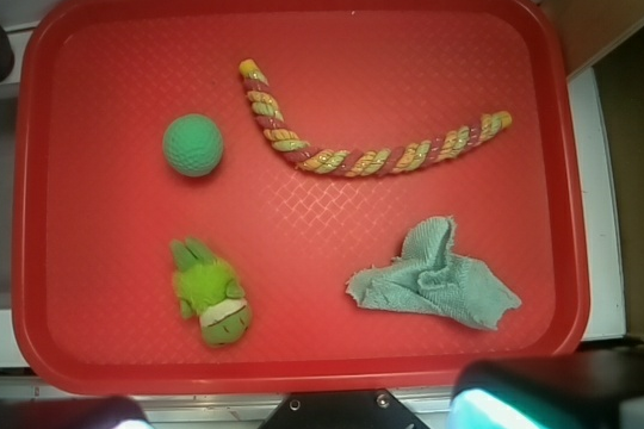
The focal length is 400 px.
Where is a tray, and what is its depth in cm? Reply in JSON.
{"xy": [53, 342], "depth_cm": 26.8}
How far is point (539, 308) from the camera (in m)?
0.273
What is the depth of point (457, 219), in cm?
27.8
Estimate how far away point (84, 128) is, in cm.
28.4
